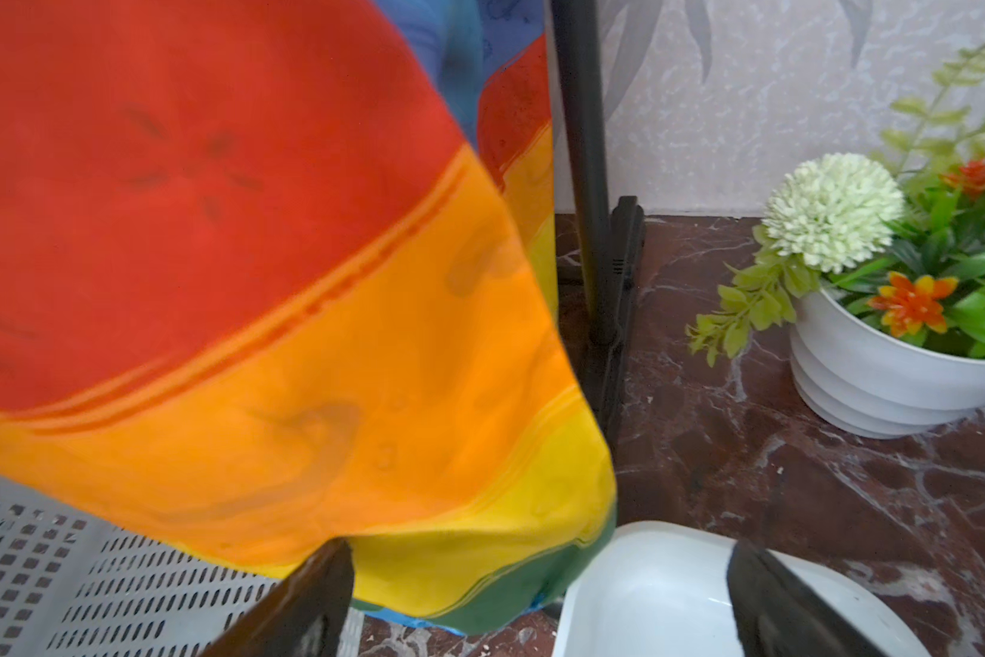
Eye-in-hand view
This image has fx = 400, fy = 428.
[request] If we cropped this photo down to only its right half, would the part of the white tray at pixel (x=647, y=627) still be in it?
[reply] yes
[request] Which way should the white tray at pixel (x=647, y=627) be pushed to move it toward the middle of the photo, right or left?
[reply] left
